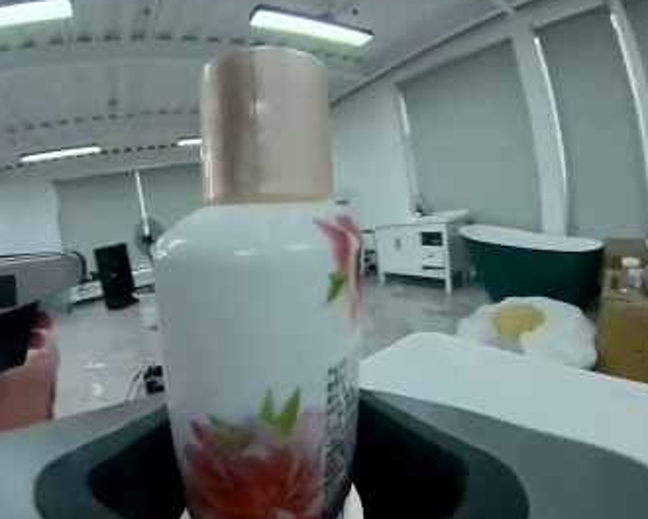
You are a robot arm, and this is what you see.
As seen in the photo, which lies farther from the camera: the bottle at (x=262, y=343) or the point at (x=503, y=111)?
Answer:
point at (x=503, y=111)
